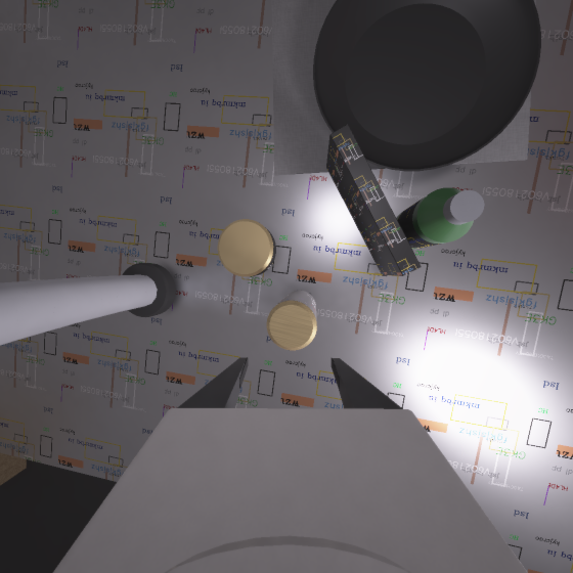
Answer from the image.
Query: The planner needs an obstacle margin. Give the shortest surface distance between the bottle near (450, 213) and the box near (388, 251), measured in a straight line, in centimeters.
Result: 1.8
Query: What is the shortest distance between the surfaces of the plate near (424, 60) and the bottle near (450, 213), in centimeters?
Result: 4.1
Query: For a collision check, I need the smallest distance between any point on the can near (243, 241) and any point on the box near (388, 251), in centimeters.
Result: 11.9
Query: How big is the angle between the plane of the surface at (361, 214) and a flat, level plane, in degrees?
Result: 90
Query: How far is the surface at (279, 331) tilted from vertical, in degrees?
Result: 90
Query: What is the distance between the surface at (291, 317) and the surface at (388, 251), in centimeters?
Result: 13.9
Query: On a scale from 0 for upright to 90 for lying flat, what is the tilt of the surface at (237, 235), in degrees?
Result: 90
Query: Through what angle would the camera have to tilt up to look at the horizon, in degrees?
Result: 82
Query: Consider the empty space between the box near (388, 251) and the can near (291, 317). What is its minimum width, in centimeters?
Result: 10.7
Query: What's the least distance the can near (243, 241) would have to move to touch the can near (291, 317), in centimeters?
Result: 5.1
